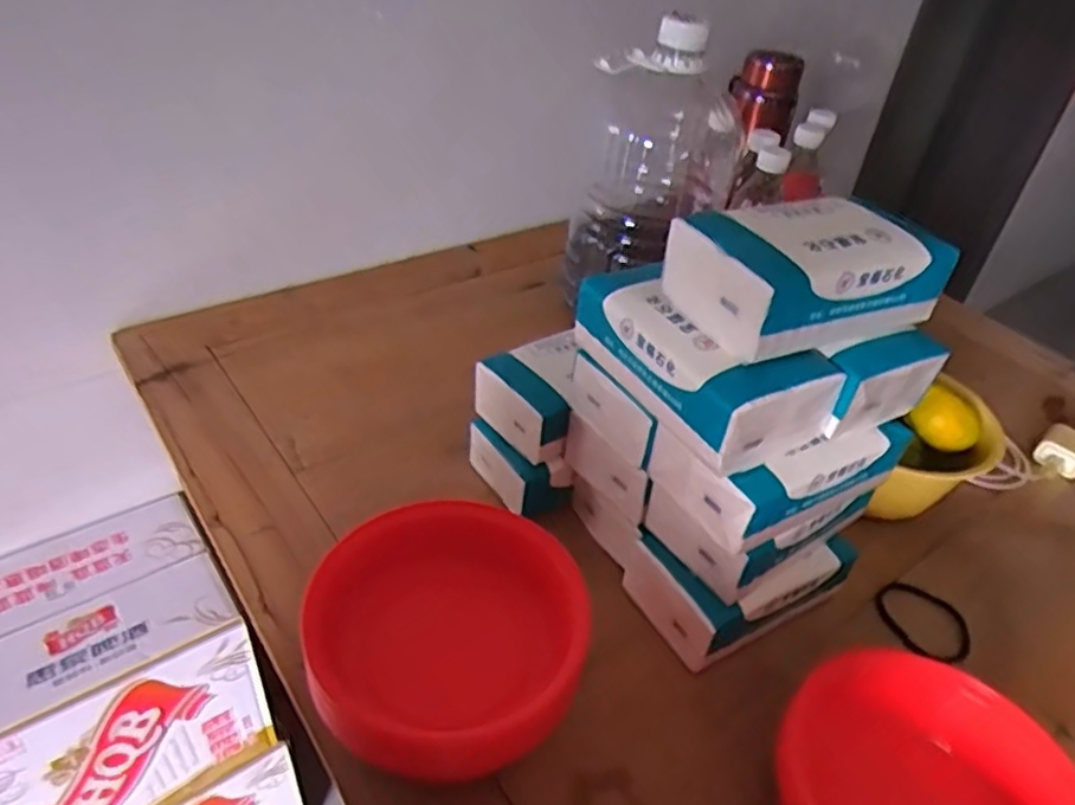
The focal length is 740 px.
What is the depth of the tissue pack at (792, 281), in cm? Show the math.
Opposite edges: (662, 290), (958, 257)
True size ≈ 18.5 cm
Size in the image = √((958 − 662)² + (290 − 257)²) = 298 px
Distance = focal length × true size ÷ size in the image = 740 × 18.5 ÷ 298 = 45.9 cm
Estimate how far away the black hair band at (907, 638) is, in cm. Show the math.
Opposite edges: (873, 598), (971, 648)
True size ≈ 8.7 cm
Size in the image = √((971 − 873)² + (648 − 598)²) = 110 px
Distance = focal length × true size ÷ size in the image = 740 × 8.7 ÷ 110 = 58.5 cm
